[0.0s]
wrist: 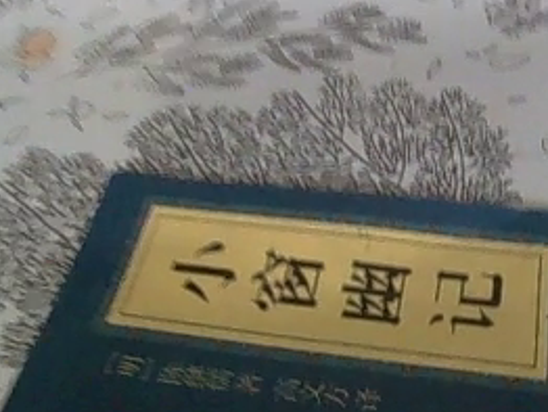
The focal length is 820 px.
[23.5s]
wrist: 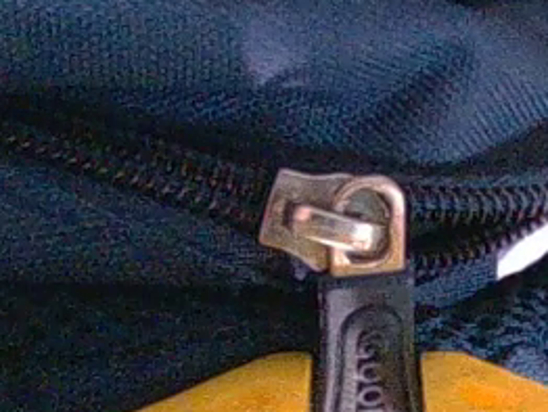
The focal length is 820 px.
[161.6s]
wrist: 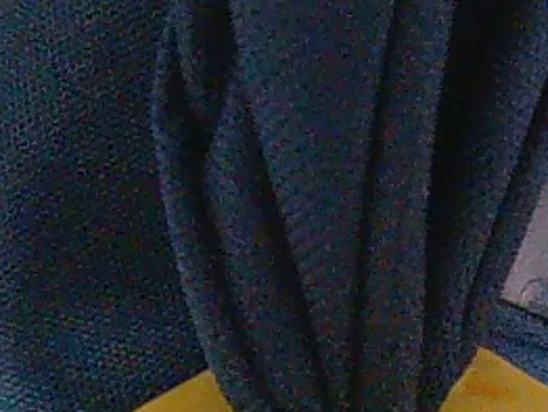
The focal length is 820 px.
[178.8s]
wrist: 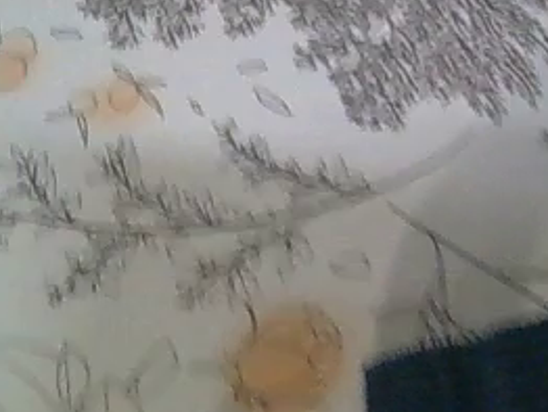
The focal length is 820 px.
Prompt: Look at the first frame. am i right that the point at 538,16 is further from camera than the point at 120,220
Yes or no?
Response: Yes.

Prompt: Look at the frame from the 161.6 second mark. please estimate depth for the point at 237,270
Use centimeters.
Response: About 8.1 centimeters.

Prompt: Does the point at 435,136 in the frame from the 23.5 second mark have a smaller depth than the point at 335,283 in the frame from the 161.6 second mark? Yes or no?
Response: No.

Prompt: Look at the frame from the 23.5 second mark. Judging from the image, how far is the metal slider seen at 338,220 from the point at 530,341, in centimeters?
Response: About 3.7 centimeters.

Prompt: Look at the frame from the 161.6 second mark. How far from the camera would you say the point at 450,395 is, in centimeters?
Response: About 8.1 centimeters.

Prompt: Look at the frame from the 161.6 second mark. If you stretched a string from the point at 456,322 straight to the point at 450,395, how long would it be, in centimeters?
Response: About 0.8 centimeters.

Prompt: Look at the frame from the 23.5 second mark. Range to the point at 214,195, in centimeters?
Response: About 10.1 centimeters.

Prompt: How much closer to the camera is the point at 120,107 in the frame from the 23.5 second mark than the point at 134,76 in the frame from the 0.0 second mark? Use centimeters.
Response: 14.7 centimeters.

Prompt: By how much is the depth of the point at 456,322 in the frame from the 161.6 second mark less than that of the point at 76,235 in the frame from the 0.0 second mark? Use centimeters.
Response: 13.4 centimeters.

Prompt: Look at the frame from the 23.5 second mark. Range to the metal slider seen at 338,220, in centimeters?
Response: About 9.5 centimeters.

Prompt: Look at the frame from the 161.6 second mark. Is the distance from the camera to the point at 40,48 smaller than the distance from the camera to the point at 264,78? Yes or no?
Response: No.

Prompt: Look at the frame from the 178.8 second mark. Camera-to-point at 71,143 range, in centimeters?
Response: About 17.7 centimeters.

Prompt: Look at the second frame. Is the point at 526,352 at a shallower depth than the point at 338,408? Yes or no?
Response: No.

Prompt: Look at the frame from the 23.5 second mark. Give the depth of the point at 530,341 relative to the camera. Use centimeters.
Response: About 11.3 centimeters.

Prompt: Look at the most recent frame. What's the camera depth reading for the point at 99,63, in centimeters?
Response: About 18.3 centimeters.

